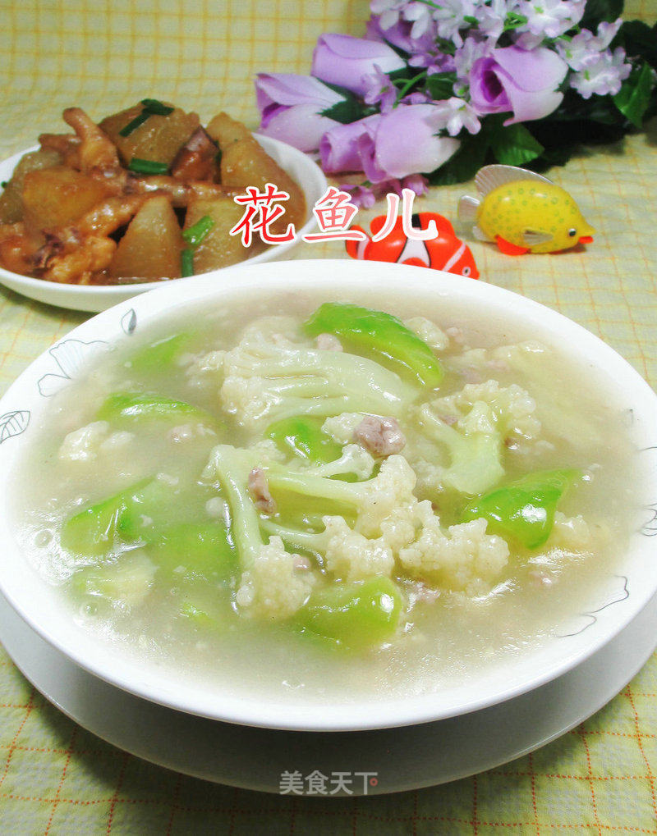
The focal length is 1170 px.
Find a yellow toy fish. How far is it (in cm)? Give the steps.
Position in the image: (524, 212)
Endpoints: (462, 197), (593, 234)
Span in the image = sqrt((593 - 462)^2 + (234 - 197)^2) = 136 px
Physical span ≈ 6.0 cm
Distance from the camera = focal length * physical span / span in the image = 1170 * 6.0 / 136 = 51.6 cm
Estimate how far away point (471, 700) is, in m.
0.294
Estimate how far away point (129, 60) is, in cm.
70.8
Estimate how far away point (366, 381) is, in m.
0.366
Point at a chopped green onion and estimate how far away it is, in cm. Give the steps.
Position in the image: (144, 114)
Endpoints: (119, 134), (166, 104)
Span in the image = sqrt((166 - 119)^2 + (134 - 104)^2) = 56 px
Physical span ≈ 2.5 cm
Distance from the camera = focal length * physical span / span in the image = 1170 * 2.5 / 56 = 52.2 cm
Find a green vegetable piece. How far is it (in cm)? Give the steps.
Position in the image: (131, 517)
Endpoints: (61, 540), (204, 493)
Span in the image = sqrt((204 - 61)^2 + (540 - 493)^2) = 151 px
Physical span ≈ 4.2 cm
Distance from the camera = focal length * physical span / span in the image = 1170 * 4.2 / 151 = 32.5 cm
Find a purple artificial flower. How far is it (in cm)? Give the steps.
Position in the image: (388, 144)
Endpoints: (319, 153), (457, 139)
Span in the image = sqrt((457 - 319)^2 + (153 - 139)^2) = 139 px
Physical span ≈ 6.6 cm
Distance from the camera = focal length * physical span / span in the image = 1170 * 6.6 / 139 = 55.6 cm
